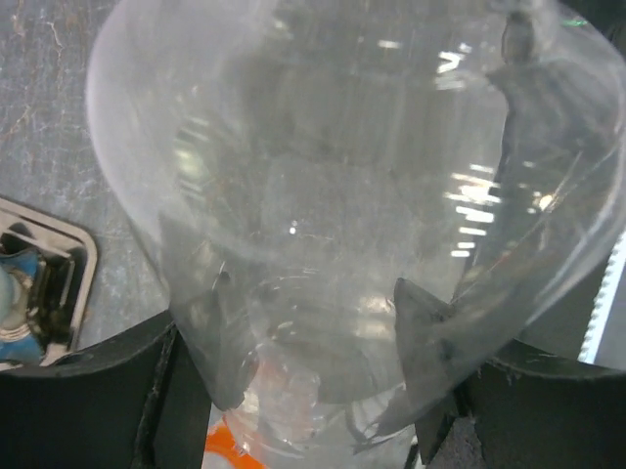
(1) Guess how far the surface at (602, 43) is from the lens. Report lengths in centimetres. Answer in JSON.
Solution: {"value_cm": 35.8}
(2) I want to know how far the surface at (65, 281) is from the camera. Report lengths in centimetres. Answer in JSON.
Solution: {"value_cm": 50.6}
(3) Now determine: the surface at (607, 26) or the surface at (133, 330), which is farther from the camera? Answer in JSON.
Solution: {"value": "surface at (607, 26)"}
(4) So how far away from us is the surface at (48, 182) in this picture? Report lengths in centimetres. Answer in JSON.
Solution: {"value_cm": 51.5}
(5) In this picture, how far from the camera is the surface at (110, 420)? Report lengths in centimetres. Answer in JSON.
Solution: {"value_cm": 6.0}
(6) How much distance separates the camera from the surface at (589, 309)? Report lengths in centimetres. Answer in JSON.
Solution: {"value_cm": 36.5}
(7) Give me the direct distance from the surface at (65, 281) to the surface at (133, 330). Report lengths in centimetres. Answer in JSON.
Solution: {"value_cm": 50.7}
